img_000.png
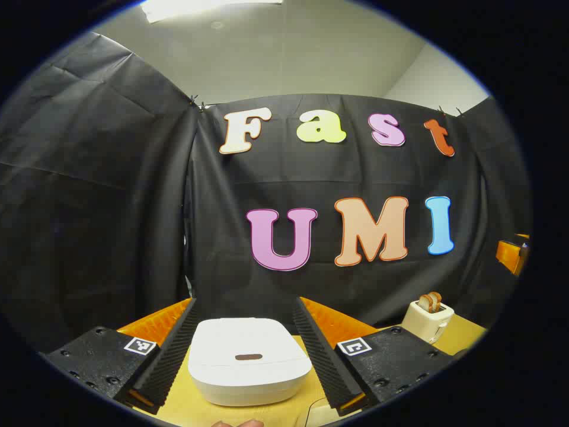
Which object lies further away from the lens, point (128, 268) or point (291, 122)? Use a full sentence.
Checking point (128, 268) against point (291, 122), the farther from the camera turns out to be point (291, 122).
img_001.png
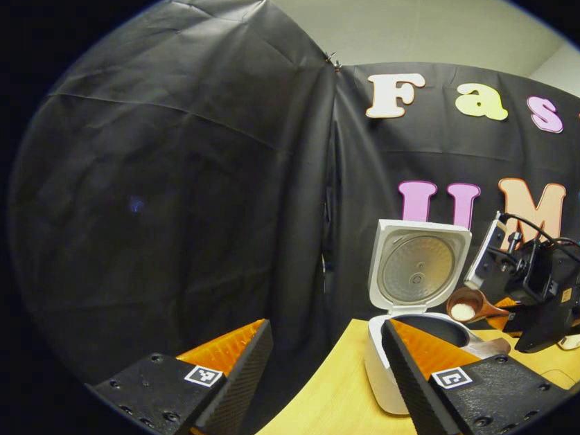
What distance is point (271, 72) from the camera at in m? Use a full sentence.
Seen from the camera, point (271, 72) lies at a depth of 0.515 metres.
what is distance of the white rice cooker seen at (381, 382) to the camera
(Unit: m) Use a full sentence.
Measured from the camera, the white rice cooker seen at (381, 382) is 0.266 metres away.
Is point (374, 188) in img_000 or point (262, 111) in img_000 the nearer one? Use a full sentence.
The nearer to the camera, of point (374, 188) in img_000 and point (262, 111) in img_000, is point (374, 188) in img_000.
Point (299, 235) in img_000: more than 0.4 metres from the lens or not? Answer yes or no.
Yes.
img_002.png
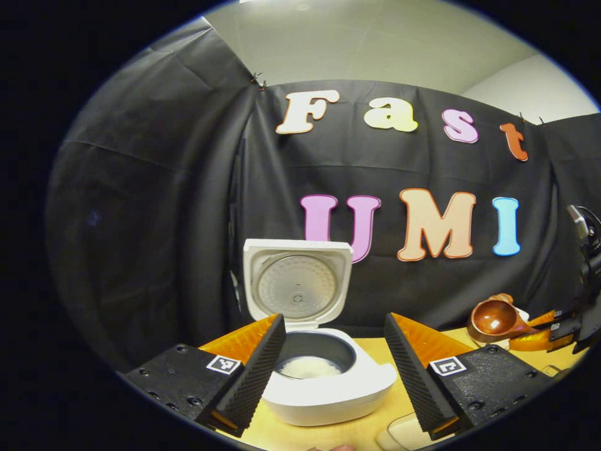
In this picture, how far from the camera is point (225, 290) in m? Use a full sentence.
The z-distance from the camera to point (225, 290) is 0.749 metres.
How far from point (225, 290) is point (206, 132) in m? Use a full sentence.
The Euclidean distance from point (206, 132) to point (225, 290) measures 0.690 metres.
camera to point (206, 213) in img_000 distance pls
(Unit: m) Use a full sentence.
As far as I can tell, point (206, 213) in img_000 is 0.803 metres from the camera.
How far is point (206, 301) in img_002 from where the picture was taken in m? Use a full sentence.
In camera coordinates, point (206, 301) in img_002 has a depth of 0.641 metres.
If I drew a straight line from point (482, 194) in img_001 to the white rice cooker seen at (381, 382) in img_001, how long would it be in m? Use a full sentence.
The distance from point (482, 194) in img_001 to the white rice cooker seen at (381, 382) in img_001 is 0.760 metres.
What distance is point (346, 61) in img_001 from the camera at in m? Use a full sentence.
The picture puts point (346, 61) in img_001 at a depth of 0.923 metres.
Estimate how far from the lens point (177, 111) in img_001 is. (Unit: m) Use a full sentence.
Seen from the camera, point (177, 111) in img_001 lies at a depth of 0.313 metres.
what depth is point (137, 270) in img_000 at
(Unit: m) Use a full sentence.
The distance between the lens and point (137, 270) in img_000 is 0.501 metres.
